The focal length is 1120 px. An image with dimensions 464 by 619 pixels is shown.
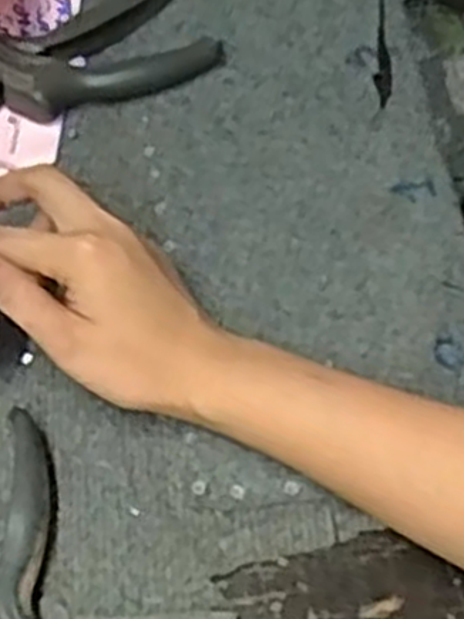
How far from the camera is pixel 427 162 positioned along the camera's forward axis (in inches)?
23.53

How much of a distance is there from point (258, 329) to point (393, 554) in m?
0.124

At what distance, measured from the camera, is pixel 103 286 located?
0.471 metres

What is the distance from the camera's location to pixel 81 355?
47.5cm

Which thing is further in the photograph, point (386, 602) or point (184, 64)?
point (184, 64)

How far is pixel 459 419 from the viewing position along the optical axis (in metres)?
0.460

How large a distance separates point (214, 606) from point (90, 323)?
0.420ft

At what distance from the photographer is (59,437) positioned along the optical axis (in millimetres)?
504

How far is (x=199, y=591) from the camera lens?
466 mm

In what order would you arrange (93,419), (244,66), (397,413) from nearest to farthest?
(397,413), (93,419), (244,66)

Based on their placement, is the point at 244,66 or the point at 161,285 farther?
the point at 244,66

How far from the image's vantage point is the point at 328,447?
1.532 ft

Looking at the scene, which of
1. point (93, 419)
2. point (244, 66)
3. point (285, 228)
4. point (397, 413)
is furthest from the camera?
point (244, 66)

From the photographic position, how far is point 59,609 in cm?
45.8

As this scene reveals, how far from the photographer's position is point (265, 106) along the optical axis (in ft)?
2.050

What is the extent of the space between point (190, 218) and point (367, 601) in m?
0.212

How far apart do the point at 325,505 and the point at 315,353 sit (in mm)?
79

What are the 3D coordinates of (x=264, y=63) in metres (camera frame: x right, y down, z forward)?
(0.018, -0.140, 0.642)

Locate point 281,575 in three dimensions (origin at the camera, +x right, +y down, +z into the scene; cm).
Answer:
(2.0, 11.2, 47.4)

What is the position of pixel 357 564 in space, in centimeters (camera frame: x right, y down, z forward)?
(5.3, 10.8, 47.9)

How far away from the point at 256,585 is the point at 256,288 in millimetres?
151

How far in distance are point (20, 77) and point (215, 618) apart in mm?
306

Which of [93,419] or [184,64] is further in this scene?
[184,64]
